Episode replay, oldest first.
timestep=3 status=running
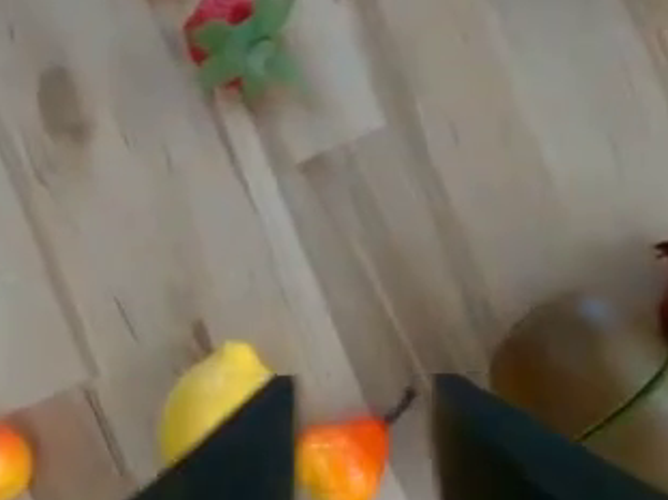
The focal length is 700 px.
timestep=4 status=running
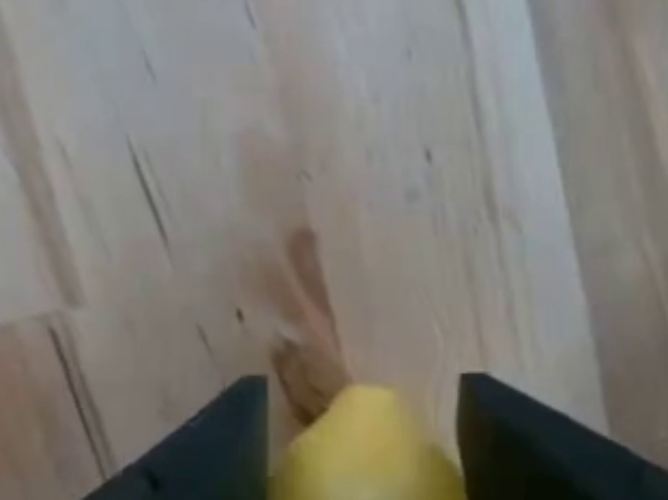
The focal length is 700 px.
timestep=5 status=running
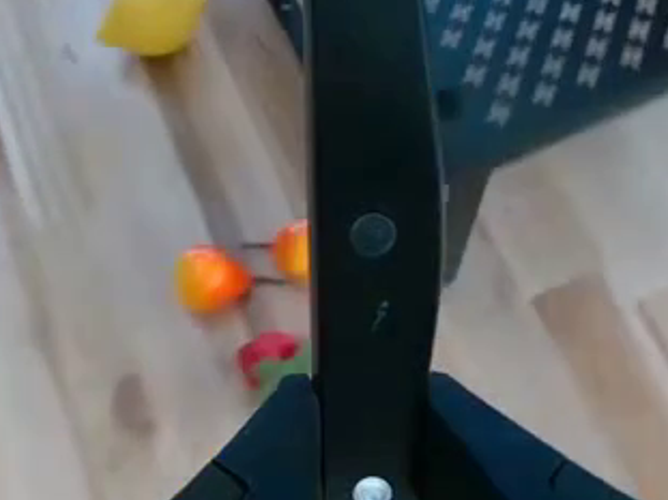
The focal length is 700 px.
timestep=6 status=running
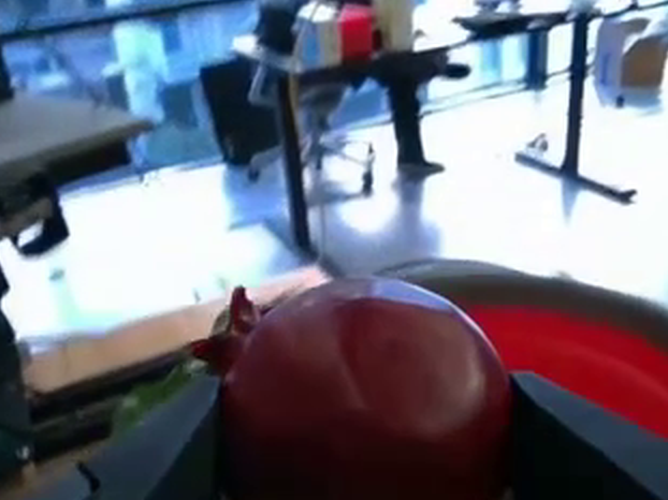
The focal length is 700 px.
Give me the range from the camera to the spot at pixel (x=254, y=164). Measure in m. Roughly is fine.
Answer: approx. 3.76 m
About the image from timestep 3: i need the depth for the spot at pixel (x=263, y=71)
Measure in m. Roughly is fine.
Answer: approx. 0.23 m
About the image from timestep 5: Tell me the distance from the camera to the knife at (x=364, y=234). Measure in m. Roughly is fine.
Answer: approx. 0.09 m
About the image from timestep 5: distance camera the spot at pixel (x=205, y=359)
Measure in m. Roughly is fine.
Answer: approx. 0.34 m
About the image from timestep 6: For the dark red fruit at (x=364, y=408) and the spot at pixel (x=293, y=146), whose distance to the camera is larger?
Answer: the spot at pixel (x=293, y=146)
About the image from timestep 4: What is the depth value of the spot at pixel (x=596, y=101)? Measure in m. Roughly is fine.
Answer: approx. 0.12 m
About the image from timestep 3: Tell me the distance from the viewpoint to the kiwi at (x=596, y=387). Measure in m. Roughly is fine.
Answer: approx. 0.20 m
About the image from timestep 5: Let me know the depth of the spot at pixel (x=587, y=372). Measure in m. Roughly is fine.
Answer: approx. 0.33 m
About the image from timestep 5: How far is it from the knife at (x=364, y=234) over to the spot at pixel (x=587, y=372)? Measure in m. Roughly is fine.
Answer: approx. 0.27 m
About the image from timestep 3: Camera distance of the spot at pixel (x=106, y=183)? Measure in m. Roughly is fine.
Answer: approx. 0.26 m
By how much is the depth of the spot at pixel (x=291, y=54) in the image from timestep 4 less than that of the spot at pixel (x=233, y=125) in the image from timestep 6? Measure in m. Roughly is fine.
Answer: 3.48 m
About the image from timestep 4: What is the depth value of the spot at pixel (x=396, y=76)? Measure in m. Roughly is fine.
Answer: approx. 0.12 m
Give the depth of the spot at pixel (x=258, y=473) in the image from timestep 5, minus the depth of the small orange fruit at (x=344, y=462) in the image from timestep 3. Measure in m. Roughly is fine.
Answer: -0.15 m
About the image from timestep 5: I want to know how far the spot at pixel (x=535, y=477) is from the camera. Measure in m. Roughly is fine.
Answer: approx. 0.07 m
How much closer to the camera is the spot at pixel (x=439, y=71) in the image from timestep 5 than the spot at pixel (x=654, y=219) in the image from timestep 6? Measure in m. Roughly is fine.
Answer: 2.57 m
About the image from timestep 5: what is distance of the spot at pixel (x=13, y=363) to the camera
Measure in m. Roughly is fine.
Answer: approx. 0.34 m
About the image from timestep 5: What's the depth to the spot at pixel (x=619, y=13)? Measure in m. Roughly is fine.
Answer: approx. 0.24 m
